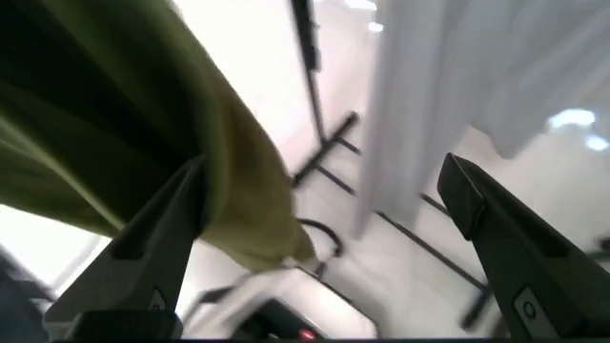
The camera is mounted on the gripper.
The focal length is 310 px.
Give me the range from the camera to the spot at pixel column 577, row 232. 38.2 inches
Can you tell me whether the spot at pixel column 383, row 38 or the spot at pixel column 471, row 259 is closer to the camera? The spot at pixel column 383, row 38
Tell me the distance from the camera to the spot at pixel column 252, row 287. 32.1 inches
I'd like the distance from the camera to the spot at pixel column 491, row 87. 16.8 inches
So how far away from us is the spot at pixel column 374, row 258 in this picture? 40.6 inches
How far from the camera would you say the spot at pixel column 305, row 50 is? 28.5 inches
